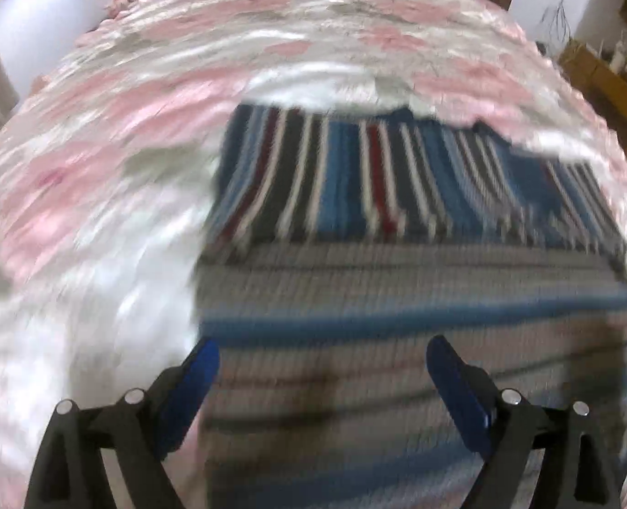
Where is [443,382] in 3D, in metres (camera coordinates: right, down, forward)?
(0.049, 0.048, 0.090)

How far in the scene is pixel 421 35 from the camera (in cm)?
48.7

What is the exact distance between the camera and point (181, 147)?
25.1cm

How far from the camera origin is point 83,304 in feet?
0.530

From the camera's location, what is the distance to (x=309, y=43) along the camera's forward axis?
0.394 m

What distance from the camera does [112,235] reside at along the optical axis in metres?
0.194

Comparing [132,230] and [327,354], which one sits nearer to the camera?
[327,354]

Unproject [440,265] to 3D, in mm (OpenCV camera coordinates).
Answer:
(103, 9, 213)

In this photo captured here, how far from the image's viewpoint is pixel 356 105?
311mm

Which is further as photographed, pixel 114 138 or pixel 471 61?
pixel 471 61

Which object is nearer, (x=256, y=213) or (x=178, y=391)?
(x=178, y=391)

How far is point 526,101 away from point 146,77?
2.328ft

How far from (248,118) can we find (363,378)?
0.838 ft

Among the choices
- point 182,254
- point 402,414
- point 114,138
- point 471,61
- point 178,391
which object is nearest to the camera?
point 178,391

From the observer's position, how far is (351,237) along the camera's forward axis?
0.703ft

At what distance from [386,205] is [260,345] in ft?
0.496

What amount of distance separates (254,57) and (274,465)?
48.3cm

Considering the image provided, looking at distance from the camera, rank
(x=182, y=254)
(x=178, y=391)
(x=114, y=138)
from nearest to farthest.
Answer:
(x=178, y=391) → (x=182, y=254) → (x=114, y=138)

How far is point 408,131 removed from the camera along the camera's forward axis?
28.4 cm

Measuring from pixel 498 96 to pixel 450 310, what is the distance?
18.50 inches

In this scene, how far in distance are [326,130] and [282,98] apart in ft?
0.269

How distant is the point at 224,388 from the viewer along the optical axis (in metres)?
0.144

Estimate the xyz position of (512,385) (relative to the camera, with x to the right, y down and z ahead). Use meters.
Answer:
(0.153, 0.100, 0.159)
